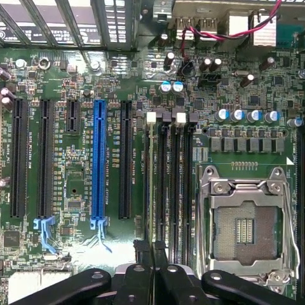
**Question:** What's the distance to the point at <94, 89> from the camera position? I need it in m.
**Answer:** 0.198 m

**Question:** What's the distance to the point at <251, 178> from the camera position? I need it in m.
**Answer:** 0.207 m

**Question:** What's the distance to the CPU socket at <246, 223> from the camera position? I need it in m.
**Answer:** 0.202 m

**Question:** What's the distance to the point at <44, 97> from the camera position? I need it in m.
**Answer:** 0.194 m

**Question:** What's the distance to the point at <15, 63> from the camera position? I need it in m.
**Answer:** 0.193 m

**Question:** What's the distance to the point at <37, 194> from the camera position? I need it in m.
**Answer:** 0.190 m

